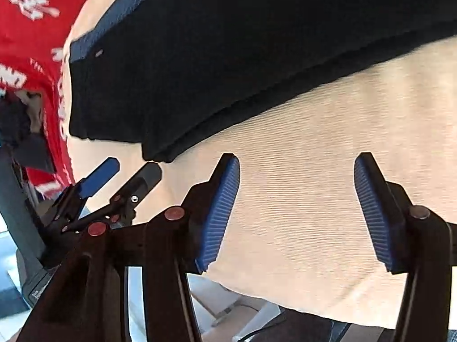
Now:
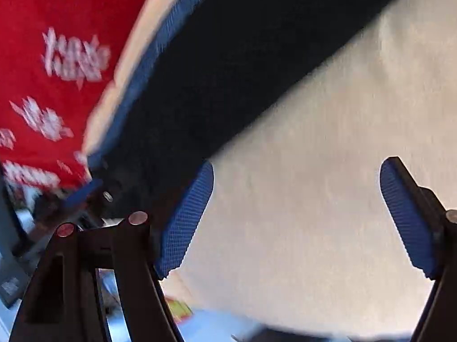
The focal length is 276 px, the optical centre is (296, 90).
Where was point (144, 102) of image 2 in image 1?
out of view
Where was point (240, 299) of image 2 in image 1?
[323, 290]
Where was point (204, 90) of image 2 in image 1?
out of view
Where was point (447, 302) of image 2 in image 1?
on the gripper
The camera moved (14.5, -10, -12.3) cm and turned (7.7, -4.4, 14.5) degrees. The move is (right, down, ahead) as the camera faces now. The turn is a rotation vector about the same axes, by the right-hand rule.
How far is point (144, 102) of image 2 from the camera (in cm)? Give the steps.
In image 1: out of view, so can't triangulate
Depth ≈ 32.8 cm
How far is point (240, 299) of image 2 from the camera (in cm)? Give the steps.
In image 1: (323, 290)
Lens distortion: too large to triangulate
Depth ≈ 27.1 cm
